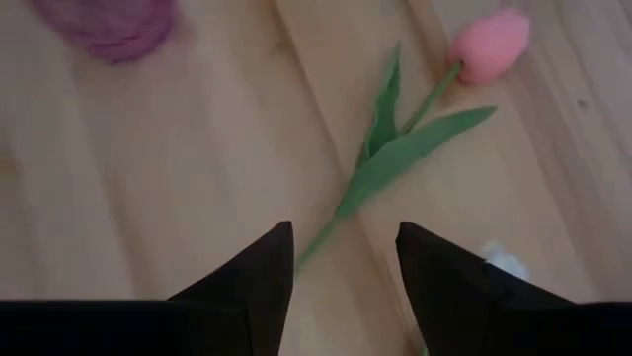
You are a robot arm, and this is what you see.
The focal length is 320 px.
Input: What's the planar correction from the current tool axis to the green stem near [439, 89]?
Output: Right: 6.2 cm, up: 3.8 cm.
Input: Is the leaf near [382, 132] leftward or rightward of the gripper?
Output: Right.
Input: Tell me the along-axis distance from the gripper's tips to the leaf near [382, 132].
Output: 9.1 cm.
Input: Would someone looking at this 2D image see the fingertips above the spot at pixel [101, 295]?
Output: Yes.
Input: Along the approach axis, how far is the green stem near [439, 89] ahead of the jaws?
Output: 10.4 cm.
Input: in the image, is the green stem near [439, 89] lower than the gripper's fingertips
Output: No.
